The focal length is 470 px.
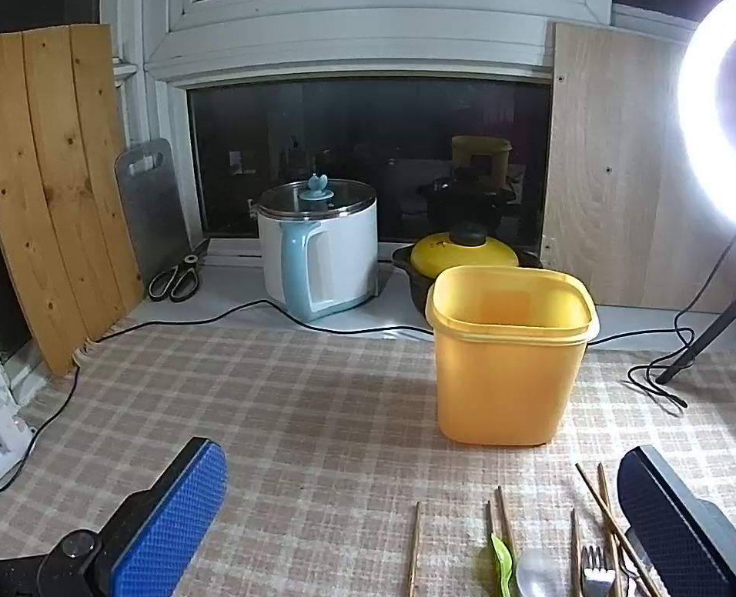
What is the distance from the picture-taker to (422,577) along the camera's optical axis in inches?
12.19

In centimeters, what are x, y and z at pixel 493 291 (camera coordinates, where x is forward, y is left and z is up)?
(45.2, -12.2, 0.8)

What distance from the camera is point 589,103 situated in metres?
0.556

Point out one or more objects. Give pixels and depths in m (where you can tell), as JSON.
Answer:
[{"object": "fork", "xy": [596, 583], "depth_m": 0.272}, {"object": "clear spoon", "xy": [539, 586]}, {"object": "checked cloth", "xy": [261, 410], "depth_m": 0.484}]

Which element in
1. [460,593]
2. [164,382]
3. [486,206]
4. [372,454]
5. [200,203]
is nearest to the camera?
[460,593]

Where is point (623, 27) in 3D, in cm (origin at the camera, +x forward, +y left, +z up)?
(55.2, -37.1, 41.5)

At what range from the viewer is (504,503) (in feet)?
1.183

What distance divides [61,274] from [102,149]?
0.631 feet

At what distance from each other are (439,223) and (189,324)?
1.415 feet

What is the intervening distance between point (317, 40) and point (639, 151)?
48.6cm

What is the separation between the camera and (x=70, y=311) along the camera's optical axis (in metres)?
0.555

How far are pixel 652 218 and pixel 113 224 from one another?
2.606ft

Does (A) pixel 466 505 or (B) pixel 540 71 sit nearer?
(A) pixel 466 505

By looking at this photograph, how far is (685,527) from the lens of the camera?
2.66 inches

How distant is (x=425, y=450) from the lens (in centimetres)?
42.8

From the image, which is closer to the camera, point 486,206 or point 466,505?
point 466,505

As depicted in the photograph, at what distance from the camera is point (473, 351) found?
1.203 ft

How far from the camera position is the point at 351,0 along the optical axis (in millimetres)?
582
